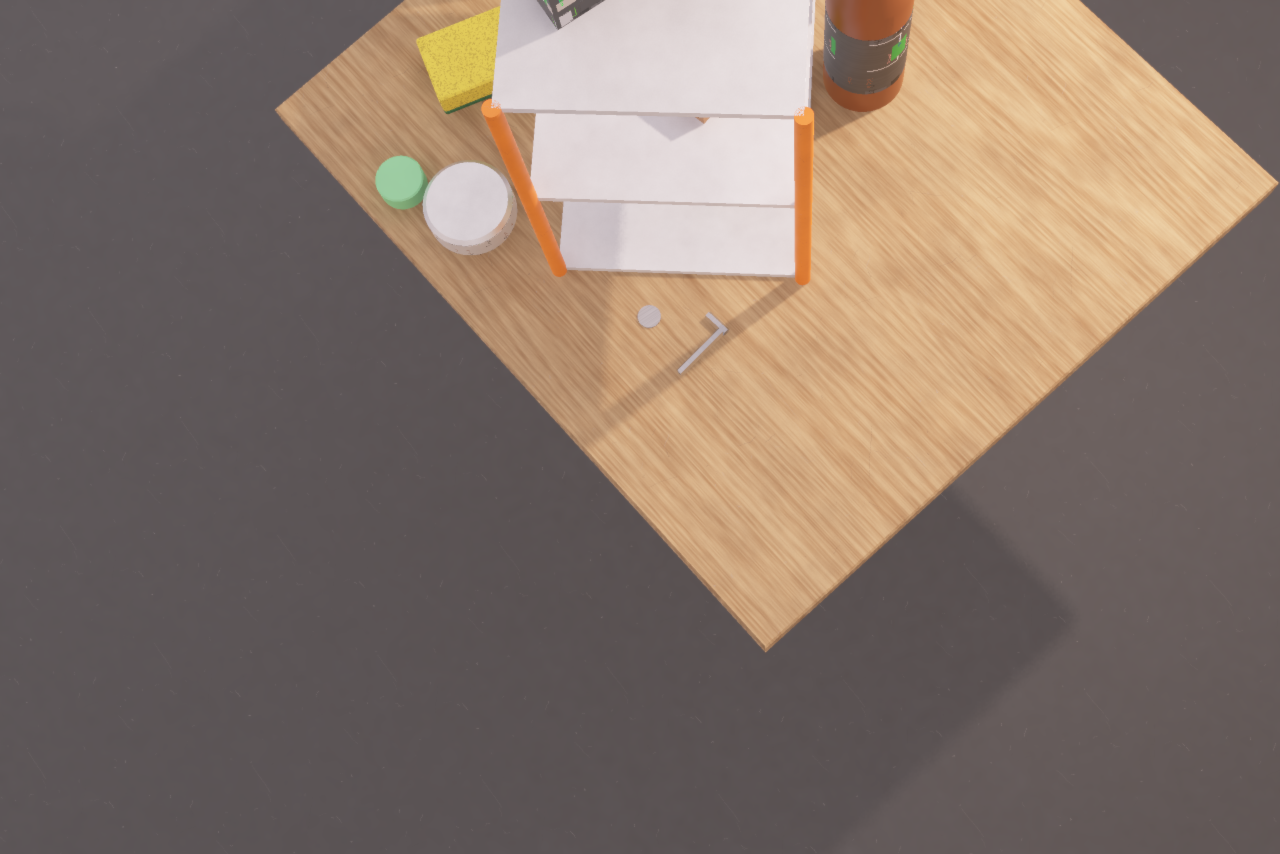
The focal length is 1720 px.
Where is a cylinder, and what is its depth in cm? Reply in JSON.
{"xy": [401, 182], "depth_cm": 161.7}
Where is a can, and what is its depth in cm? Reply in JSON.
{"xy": [470, 207], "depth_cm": 159.3}
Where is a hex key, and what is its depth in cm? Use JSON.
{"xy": [706, 343], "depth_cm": 157.1}
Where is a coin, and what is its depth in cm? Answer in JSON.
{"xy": [649, 316], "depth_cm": 158.8}
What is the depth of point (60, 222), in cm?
247.5
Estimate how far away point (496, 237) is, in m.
1.59
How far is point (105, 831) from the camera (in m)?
2.27
